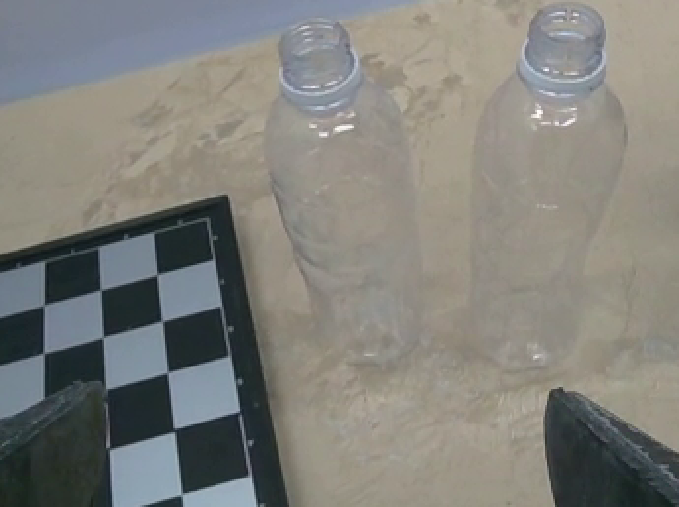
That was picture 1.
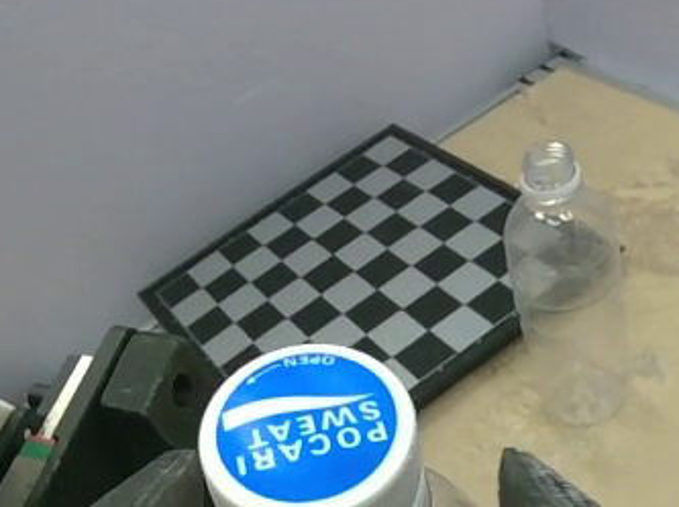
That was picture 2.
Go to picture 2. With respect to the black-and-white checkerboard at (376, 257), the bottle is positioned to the right in the frame.
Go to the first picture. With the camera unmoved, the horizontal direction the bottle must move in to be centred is left.
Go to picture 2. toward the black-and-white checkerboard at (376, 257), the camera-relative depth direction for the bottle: farther
